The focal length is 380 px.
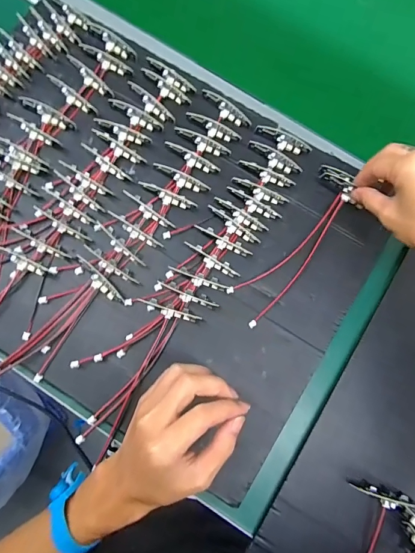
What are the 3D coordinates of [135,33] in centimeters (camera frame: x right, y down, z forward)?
(-8.8, -29.6, 45.9)

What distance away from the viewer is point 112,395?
365 mm

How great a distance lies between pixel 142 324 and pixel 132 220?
10.9 centimetres

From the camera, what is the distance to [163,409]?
0.938 feet

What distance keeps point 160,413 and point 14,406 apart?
64.6 centimetres

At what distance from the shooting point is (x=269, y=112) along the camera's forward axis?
0.442m

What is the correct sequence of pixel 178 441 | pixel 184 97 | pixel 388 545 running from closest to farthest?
pixel 178 441
pixel 388 545
pixel 184 97

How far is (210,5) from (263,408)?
1094 mm

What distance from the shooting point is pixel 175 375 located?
0.300 meters

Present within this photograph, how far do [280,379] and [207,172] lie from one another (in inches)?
9.06

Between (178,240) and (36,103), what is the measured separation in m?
0.212

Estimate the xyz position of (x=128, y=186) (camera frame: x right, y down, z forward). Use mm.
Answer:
(-86, -98, 409)

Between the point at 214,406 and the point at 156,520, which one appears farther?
the point at 156,520

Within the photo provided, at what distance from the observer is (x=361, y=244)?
400mm

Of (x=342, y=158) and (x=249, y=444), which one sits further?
(x=342, y=158)

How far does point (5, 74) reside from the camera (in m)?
0.419

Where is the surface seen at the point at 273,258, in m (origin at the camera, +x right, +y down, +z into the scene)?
(0.070, -0.019, 0.394)

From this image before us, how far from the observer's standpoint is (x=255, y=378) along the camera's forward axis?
371 mm

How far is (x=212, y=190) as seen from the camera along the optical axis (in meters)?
0.409

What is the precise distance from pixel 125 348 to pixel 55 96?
11.43 inches

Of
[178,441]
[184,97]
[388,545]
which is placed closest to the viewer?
[178,441]

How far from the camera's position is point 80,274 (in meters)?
0.385

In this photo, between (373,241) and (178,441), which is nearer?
(178,441)
